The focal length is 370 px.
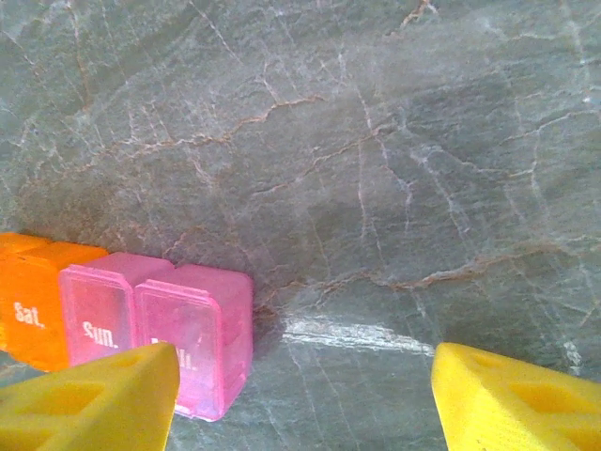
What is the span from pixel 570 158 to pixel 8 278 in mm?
163

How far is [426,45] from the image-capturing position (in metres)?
0.085

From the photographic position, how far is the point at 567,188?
82 millimetres

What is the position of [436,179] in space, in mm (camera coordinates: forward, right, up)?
(91, 33, 11)

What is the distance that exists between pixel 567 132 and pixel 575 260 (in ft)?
0.096

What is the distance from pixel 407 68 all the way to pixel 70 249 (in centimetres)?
12.2

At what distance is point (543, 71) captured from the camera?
0.079 metres

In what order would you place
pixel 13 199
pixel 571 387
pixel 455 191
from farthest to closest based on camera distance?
pixel 13 199 → pixel 455 191 → pixel 571 387

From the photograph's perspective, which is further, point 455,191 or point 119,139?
point 119,139

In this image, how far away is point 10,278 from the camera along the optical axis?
11.8 centimetres

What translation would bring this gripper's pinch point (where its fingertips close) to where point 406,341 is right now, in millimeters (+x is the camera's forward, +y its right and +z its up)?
(9, 28, 2)

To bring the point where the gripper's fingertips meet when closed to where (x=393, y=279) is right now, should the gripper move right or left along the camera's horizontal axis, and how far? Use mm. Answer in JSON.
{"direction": "right", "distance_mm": 24}

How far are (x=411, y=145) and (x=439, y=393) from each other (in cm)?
6.2

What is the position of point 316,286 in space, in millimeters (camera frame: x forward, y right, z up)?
(108, 4, -19)

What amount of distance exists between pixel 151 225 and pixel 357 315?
0.074m

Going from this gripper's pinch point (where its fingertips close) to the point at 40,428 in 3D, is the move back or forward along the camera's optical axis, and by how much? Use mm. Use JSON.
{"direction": "back", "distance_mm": 36}

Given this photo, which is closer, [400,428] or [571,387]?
[571,387]

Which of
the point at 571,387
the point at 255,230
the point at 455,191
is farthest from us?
the point at 255,230

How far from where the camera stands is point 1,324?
12.6 centimetres

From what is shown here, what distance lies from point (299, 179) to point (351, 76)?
30mm

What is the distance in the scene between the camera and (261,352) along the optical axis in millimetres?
120

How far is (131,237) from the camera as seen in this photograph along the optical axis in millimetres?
128

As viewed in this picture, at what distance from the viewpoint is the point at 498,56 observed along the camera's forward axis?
0.081 m

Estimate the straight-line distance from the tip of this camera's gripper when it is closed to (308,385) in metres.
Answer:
0.029

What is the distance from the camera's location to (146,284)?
0.336 ft

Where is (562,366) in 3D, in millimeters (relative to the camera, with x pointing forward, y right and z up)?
(90, 64, -36)

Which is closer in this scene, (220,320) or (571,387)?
(571,387)
